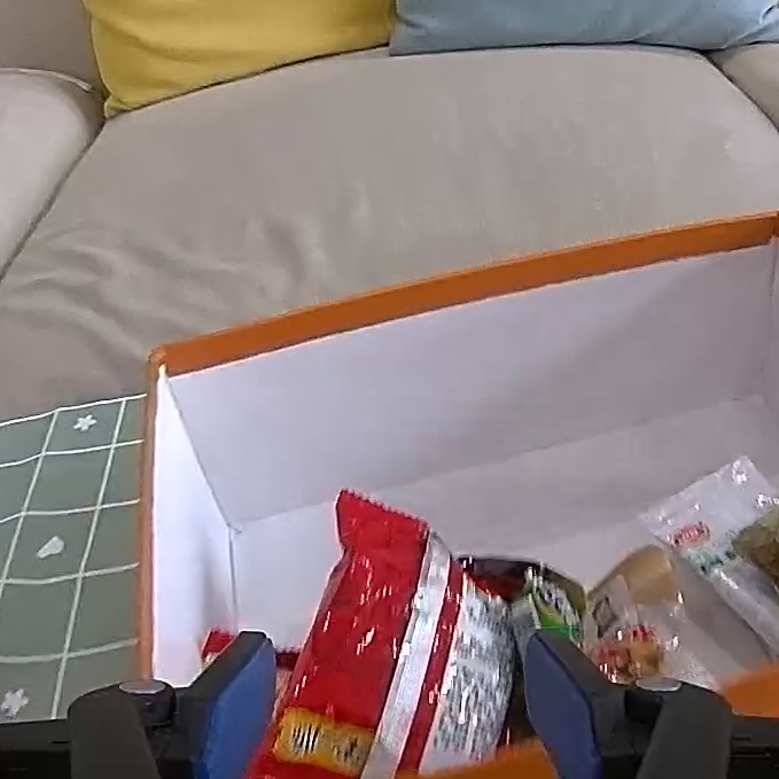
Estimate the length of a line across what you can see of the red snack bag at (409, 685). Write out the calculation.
Physical size ≈ 7.1 cm
Edges: (302, 649), (505, 717)
Apparent size = √((505 − 302)² + (717 − 649)²) = 214 px
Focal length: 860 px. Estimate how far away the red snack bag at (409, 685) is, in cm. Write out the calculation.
Distance from the camera = focal length × physical size / apparent size = 860 × 7.1 / 214 = 28.5 cm
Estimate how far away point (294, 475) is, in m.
0.400
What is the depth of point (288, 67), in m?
0.896
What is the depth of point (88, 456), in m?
0.476
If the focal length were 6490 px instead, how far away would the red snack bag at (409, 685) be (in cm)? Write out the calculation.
Distance from the camera = focal length × physical size / apparent size = 6490 × 7.1 / 214 = 215.3 cm
